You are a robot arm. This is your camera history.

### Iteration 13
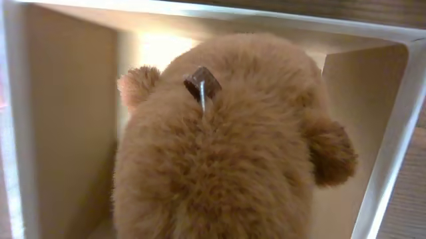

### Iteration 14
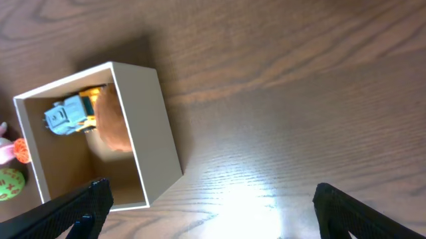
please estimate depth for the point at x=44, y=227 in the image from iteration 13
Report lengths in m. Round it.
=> 0.15
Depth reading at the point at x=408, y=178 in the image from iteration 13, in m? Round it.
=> 0.20
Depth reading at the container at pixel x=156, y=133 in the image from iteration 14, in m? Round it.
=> 0.33
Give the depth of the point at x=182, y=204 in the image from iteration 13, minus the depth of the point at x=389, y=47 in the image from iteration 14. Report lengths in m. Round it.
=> -0.20
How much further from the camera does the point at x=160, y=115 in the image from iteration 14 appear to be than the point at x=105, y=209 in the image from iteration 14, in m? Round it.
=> 0.25
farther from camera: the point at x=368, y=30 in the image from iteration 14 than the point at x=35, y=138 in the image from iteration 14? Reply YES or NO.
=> NO
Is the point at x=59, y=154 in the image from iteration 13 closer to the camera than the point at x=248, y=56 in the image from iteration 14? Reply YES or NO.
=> YES
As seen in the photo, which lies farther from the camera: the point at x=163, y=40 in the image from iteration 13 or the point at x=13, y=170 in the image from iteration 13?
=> point at x=163, y=40 in the image from iteration 13
